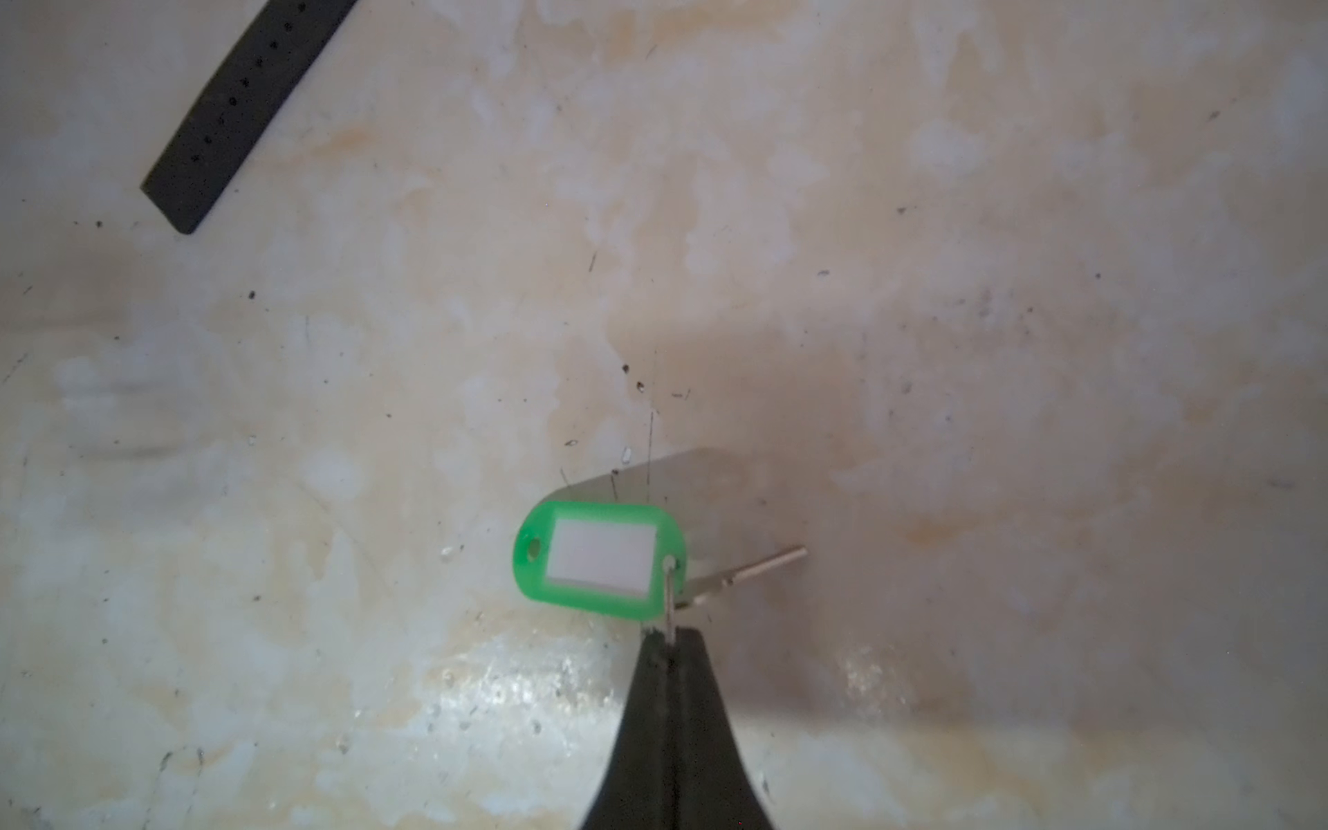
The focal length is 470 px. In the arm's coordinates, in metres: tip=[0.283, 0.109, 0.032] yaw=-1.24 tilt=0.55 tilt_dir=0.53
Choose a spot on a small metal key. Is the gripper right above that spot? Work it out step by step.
Small metal key: pixel (761, 568)
Spot straight below the gripper: (677, 628)
Gap right in the picture ≈ 0.021 m
Gap up in the picture ≈ 0.014 m
Picture right, in the arm's axes = (cos(yaw), sin(yaw)) = (cos(-1.24), sin(-1.24)) = (0.325, -0.946)
Picture up, in the arm's axes = (-sin(yaw), cos(yaw)) = (0.946, 0.325)
Move = gap right × picture right + gap up × picture up = 0.021 × (0.325, -0.946) + 0.014 × (0.946, 0.325) = (0.020, -0.015) m
Target = tip + move = (0.283, 0.109) + (0.020, -0.015) = (0.303, 0.094) m
Distance to move = √(0.020² + (-0.015)²) = 0.025 m
Lined up (within 0.02 m)? 0.025 ≥ 0.02, so no
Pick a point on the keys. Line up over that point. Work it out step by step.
Keys: pixel (600, 561)
Spot straight below the gripper: (677, 628)
Gap right in the picture ≈ -0.014 m
Gap up in the picture ≈ 0.020 m
Picture right, in the arm's axes = (cos(yaw), sin(yaw)) = (cos(-1.24), sin(-1.24)) = (0.325, -0.946)
Picture up, in the arm's axes = (-sin(yaw), cos(yaw)) = (0.946, 0.325)
Move = gap right × picture right + gap up × picture up = -0.014 × (0.325, -0.946) + 0.020 × (0.946, 0.325) = (0.014, 0.020) m
Target = tip + move = (0.283, 0.109) + (0.014, 0.020) = (0.297, 0.129) m
Distance to move = √(0.014² + 0.020²) = 0.024 m
Lined up already (within 0.02 m)? 0.024 ≥ 0.02, so no
